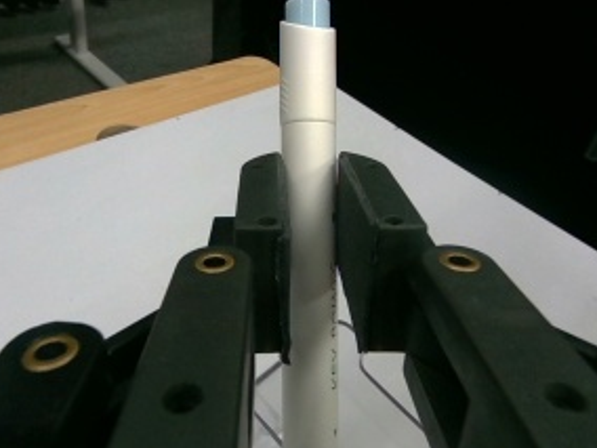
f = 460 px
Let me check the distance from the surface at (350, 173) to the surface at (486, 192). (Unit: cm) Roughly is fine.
39 cm
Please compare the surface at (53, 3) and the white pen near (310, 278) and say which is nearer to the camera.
the white pen near (310, 278)
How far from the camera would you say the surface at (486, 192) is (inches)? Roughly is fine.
18 in
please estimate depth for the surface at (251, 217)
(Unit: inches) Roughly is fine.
3 in
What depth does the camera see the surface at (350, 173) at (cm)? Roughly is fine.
9 cm
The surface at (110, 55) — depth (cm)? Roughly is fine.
176 cm
